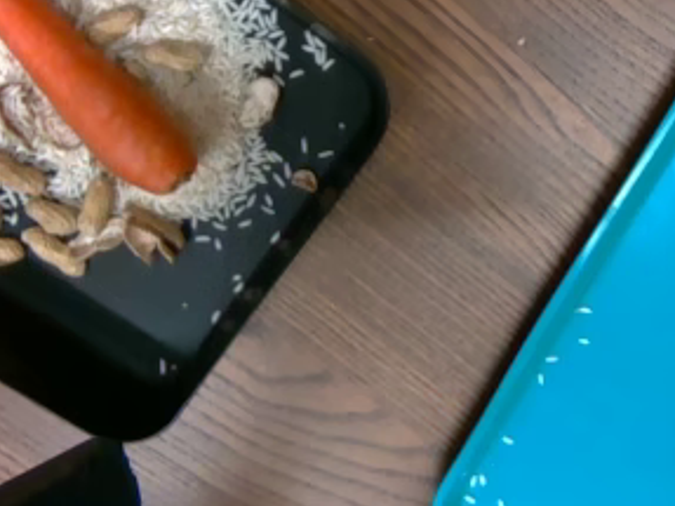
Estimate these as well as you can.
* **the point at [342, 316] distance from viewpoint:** 13.7 inches
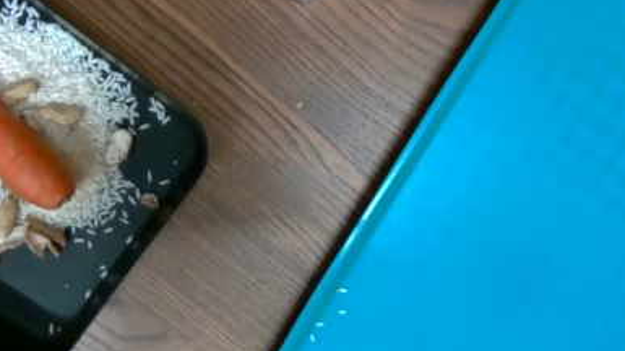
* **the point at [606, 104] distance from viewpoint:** 13.7 inches
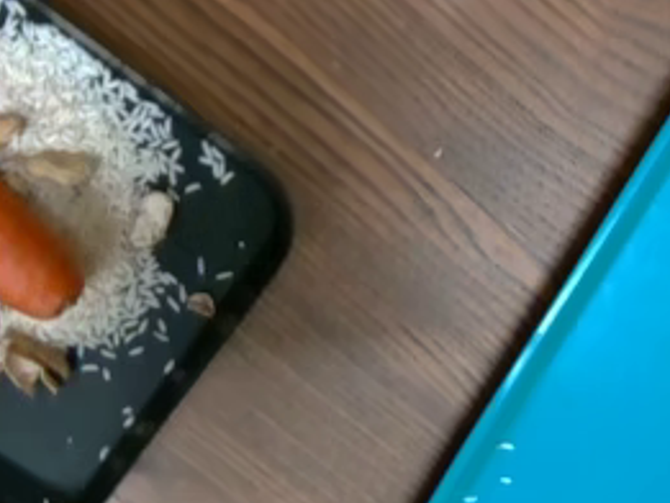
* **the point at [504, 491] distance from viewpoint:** 13.1 inches
